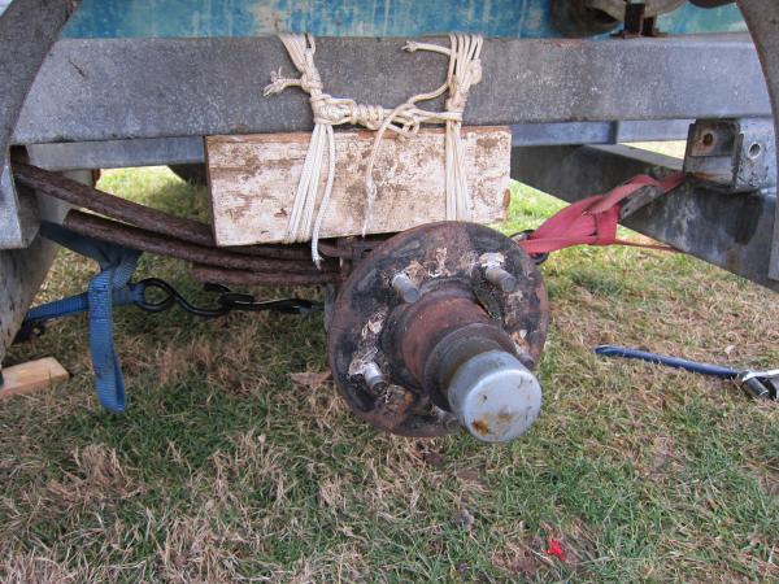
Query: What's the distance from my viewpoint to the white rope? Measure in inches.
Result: around 30.2 in
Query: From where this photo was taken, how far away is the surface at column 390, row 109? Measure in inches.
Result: around 30.3 in
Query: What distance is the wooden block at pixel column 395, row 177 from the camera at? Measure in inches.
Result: around 31.1 in
